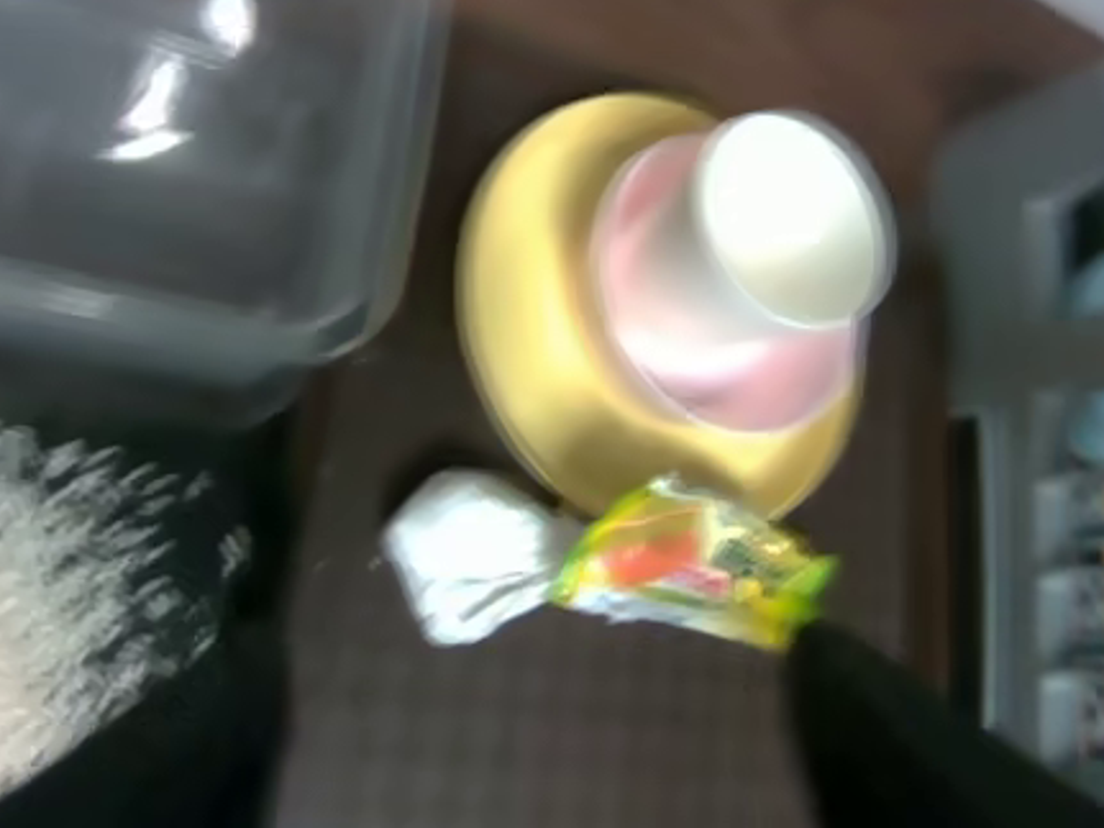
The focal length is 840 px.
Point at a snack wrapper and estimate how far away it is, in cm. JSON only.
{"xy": [685, 562], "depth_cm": 30.1}
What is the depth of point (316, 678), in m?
0.27
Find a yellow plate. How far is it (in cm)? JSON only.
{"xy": [587, 431], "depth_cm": 32.3}
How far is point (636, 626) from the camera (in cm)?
32.2
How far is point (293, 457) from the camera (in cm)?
27.9
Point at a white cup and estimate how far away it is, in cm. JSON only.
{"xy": [764, 260], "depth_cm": 27.6}
